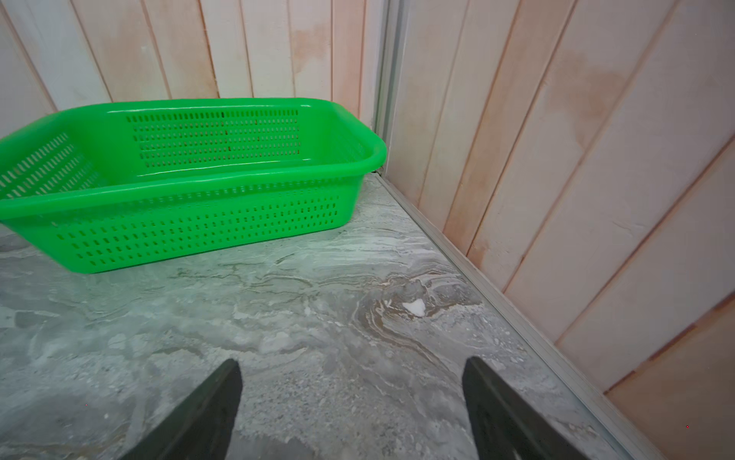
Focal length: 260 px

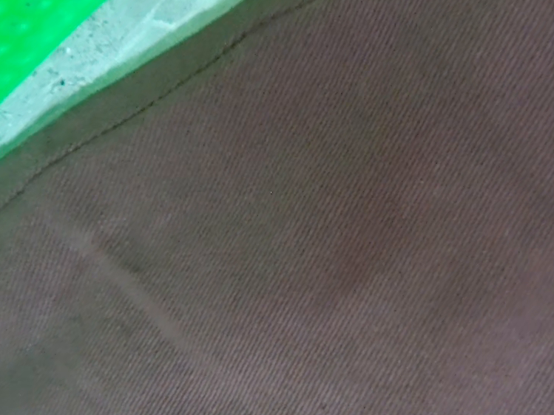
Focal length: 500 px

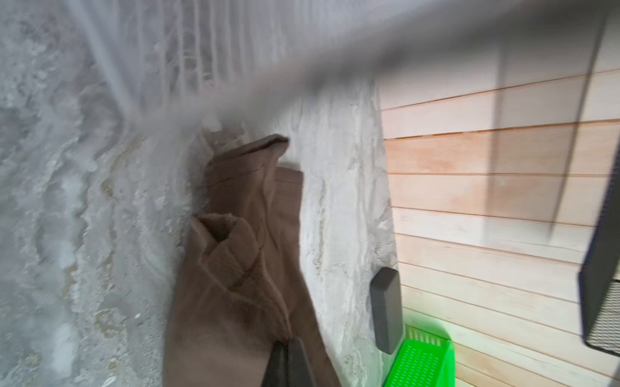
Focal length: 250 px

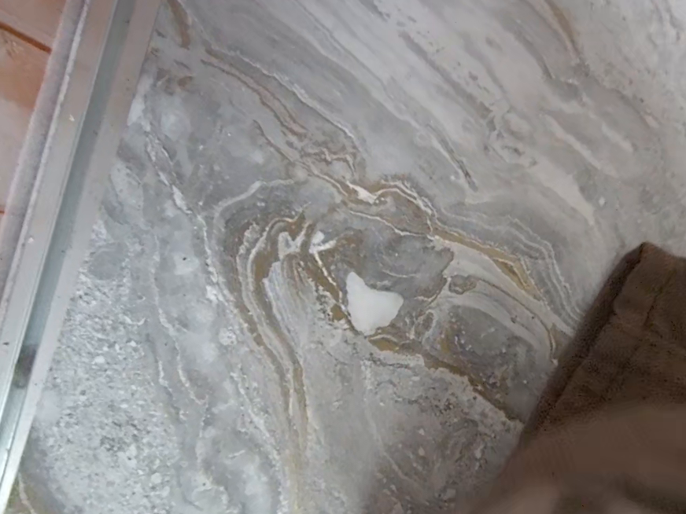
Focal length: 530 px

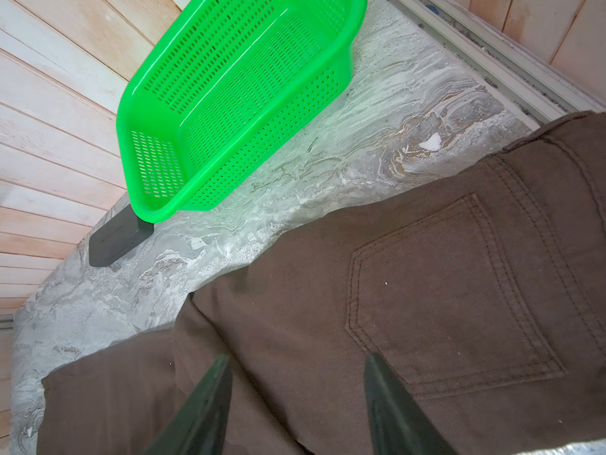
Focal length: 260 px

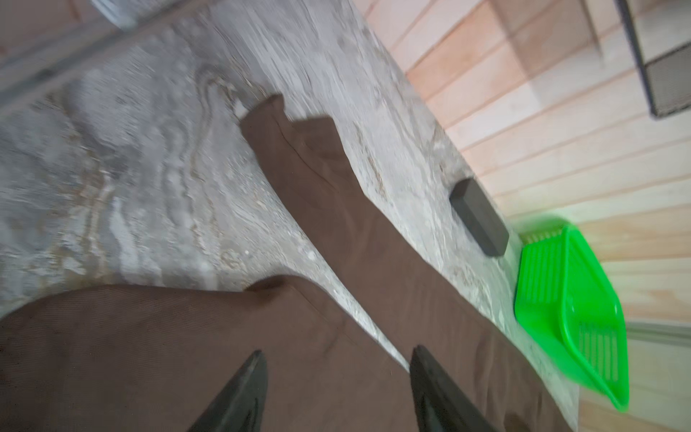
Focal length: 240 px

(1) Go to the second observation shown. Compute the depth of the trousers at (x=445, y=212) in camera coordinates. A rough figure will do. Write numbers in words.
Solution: One hundred eighteen millimetres.
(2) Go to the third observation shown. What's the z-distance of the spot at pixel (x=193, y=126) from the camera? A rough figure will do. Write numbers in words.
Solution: One hundred ninety-five millimetres.
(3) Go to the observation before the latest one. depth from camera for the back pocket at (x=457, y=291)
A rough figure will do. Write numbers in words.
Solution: Two hundred millimetres.
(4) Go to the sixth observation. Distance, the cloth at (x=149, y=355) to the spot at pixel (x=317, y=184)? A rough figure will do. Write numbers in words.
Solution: Two hundred twenty-nine millimetres.
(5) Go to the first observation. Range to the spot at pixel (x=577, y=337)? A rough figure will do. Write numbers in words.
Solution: Two hundred fifty-seven millimetres.
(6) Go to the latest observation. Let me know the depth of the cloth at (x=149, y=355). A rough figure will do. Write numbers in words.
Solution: One hundred ninety-seven millimetres.
